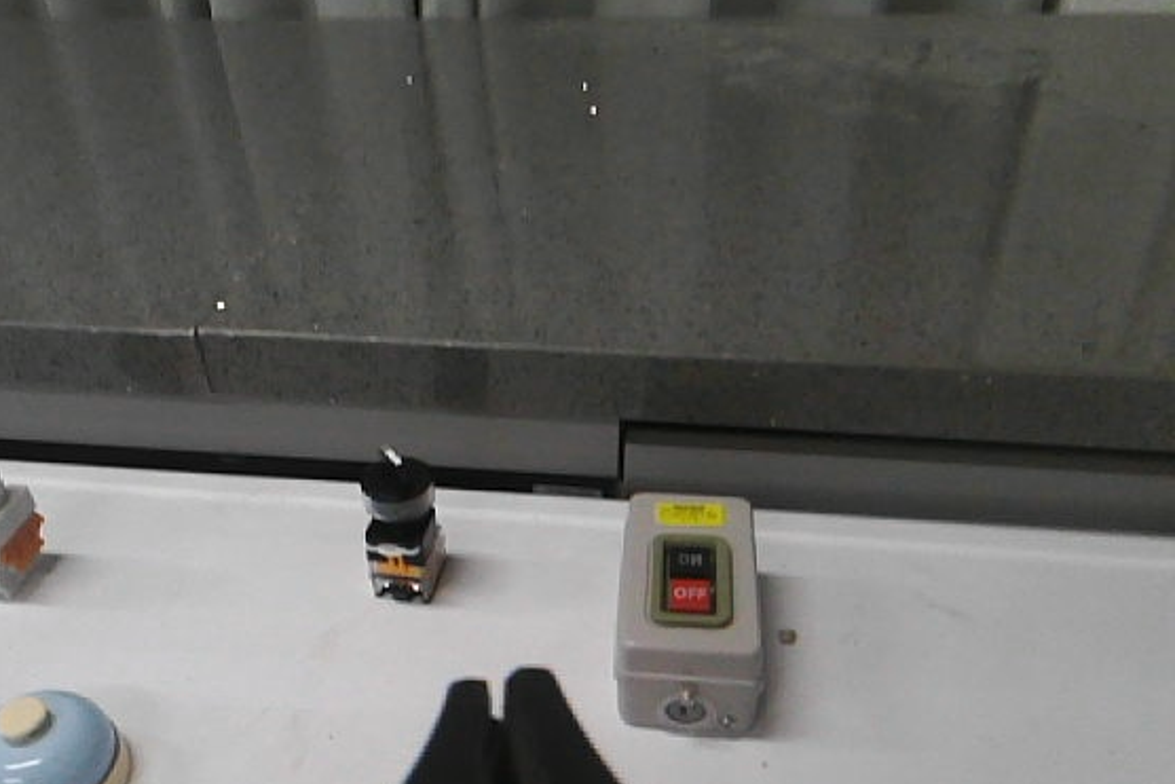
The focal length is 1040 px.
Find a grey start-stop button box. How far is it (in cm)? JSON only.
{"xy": [689, 620], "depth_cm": 41.6}
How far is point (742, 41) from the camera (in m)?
0.91
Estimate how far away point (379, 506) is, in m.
0.47
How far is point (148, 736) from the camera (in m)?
0.45
